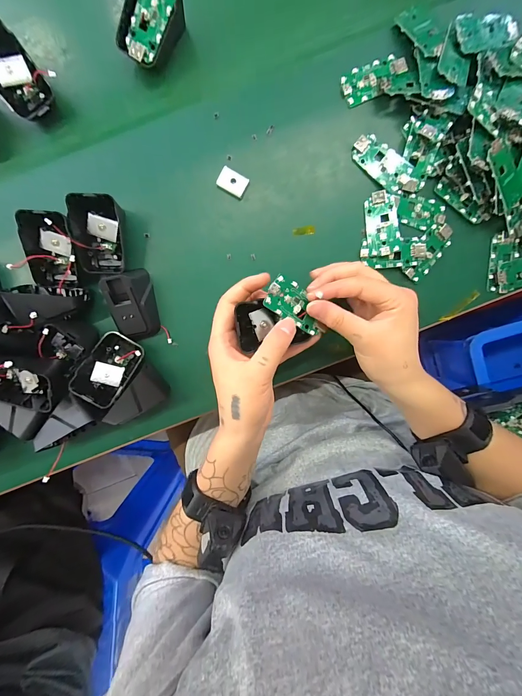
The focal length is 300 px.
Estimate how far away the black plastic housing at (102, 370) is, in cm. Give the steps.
Edge pixels: (128, 338), (84, 401)
True size ≈ 7.7 cm
Size in the image = √((128 − 84)² + (401 − 338)²) = 77 px
Distance = focal length × true size / size in the image = 300 × 7.7 / 77 = 30.0 cm
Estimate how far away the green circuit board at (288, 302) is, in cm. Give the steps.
Edge pixels: (263, 298), (319, 331)
True size ≈ 5.6 cm
Size in the image = √((319 − 263)² + (331 − 298)²) = 65 px
Distance = focal length × true size / size in the image = 300 × 5.6 / 65 = 25.8 cm
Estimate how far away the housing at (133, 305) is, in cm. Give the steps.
Edge pixels: (122, 272), (138, 340)
True size ≈ 7.0 cm
Size in the image = √((138 − 122)² + (340 − 272)²) = 70 px
Distance = focal length × true size / size in the image = 300 × 7.0 / 70 = 30.0 cm
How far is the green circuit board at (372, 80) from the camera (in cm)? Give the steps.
Edge pixels: (340, 90), (411, 73)
True size ≈ 7.2 cm
Size in the image = √((411 − 340)² + (90 − 73)²) = 73 px
Distance = focal length × true size / size in the image = 300 × 7.2 / 73 = 29.6 cm
